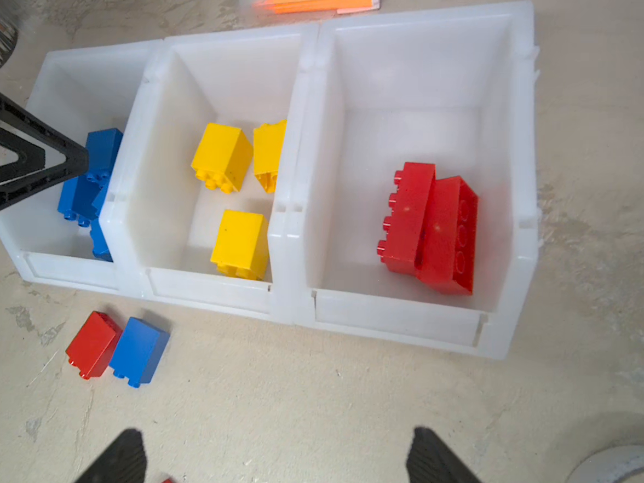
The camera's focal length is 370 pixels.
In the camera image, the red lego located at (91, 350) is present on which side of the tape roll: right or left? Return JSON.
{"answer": "left"}
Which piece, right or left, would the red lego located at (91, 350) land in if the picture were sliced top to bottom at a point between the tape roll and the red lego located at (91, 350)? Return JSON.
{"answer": "left"}
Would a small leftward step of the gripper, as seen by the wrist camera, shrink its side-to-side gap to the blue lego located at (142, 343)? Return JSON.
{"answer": "yes"}
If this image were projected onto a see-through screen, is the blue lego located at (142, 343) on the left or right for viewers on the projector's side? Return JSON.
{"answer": "left"}
